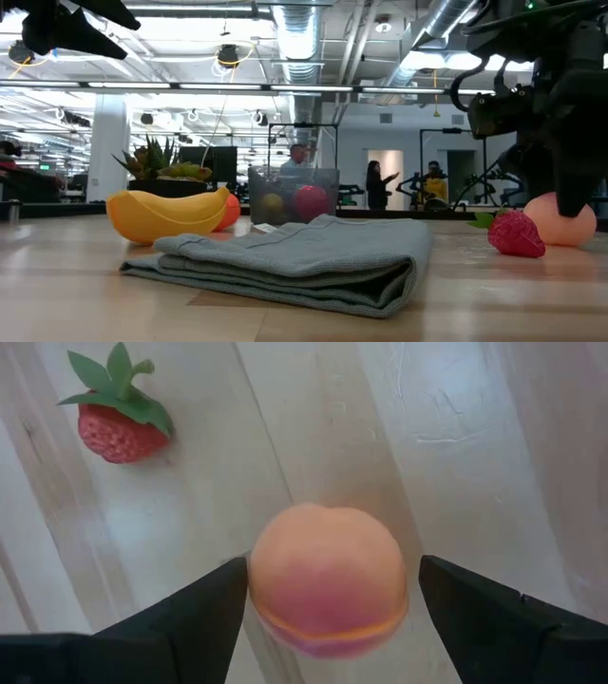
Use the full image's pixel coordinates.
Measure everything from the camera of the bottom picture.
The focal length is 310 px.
- the tiny strawberry at (x=120, y=422) depth along approach from the jaw tips (cm): 2.1
- end effector tip to the pink peach at (x=326, y=579) distance (cm): 2.0
- in-plane offset from the gripper's centerline to the tiny strawberry at (x=120, y=422) (cm; use signs: + is right and up): [-7.9, +4.8]
